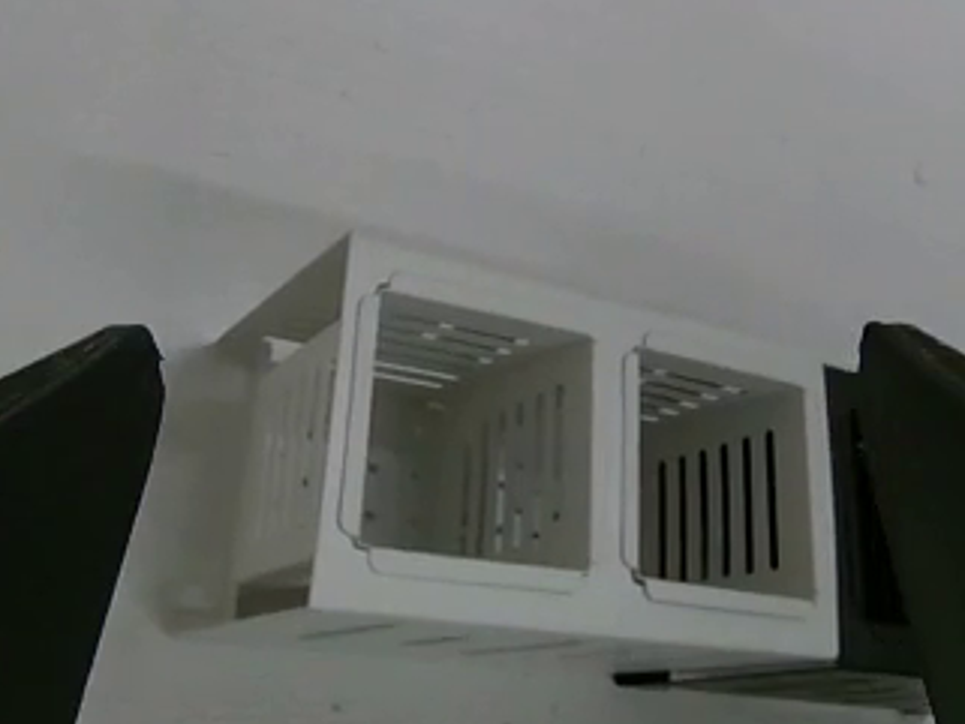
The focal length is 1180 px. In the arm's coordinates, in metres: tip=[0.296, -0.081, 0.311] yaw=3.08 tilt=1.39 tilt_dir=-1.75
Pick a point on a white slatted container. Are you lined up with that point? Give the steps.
White slatted container: pixel (500, 467)
Where the gripper would land if it went straight down: (33, 631)
Gap right in the image ≈ 0.132 m
Gap up in the image ≈ 0.056 m
Image right, in the arm's axes = (cos(yaw), sin(yaw)) = (cos(3.08), sin(3.08)) = (-0.998, 0.062)
Image up, in the arm's axes = (-sin(yaw), cos(yaw)) = (-0.062, -0.998)
Move = gap right · image right + gap up · image up = 0.132 · (-0.998, 0.062) + 0.056 · (-0.062, -0.998) = (-0.135, -0.048) m
Target = tip + move = (0.296, -0.081) + (-0.135, -0.048) = (0.161, -0.129) m
Distance to move = √((-0.135)² + (-0.048)²) = 0.143 m
Lined up (within 0.02 m)? 0.143 ≥ 0.02, so no
